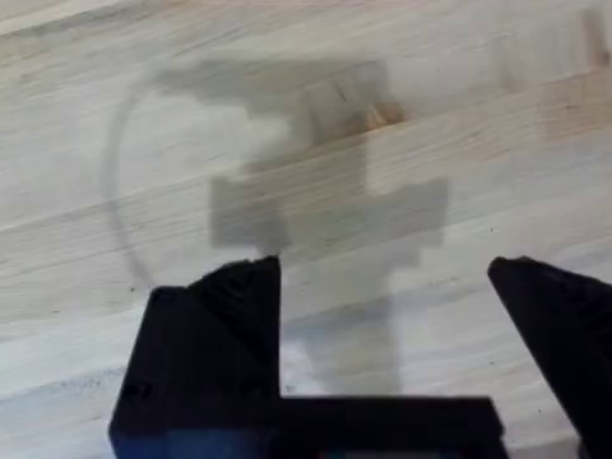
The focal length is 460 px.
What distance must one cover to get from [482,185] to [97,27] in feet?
1.063

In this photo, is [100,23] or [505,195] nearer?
[100,23]

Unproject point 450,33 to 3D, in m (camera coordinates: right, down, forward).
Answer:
(0.110, -0.149, 0.362)

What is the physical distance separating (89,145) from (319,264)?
207mm

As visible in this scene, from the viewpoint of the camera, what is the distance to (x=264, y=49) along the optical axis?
352 mm

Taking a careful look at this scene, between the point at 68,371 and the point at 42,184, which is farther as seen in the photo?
the point at 68,371

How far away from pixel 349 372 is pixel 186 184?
0.217 metres

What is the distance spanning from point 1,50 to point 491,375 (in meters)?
0.483

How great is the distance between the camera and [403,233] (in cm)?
39.2

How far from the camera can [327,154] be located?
14.67 inches

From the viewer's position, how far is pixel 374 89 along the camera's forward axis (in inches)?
14.37

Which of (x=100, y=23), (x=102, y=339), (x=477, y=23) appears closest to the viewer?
(x=100, y=23)

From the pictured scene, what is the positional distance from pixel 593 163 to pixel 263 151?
270 mm

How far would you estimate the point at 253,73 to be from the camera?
35.5 centimetres

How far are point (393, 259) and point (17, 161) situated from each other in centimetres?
31.3

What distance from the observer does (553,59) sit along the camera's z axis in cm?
37.3

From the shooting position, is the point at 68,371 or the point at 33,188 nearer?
the point at 33,188

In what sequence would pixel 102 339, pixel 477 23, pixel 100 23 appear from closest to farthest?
pixel 100 23, pixel 477 23, pixel 102 339

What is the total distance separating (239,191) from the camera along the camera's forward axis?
37.3 centimetres

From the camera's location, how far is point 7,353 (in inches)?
15.18

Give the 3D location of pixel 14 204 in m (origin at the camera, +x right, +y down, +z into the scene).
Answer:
(-0.233, -0.020, 0.360)

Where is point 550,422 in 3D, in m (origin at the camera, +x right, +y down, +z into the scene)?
(0.226, 0.179, 0.442)

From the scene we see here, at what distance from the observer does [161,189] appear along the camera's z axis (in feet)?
1.205
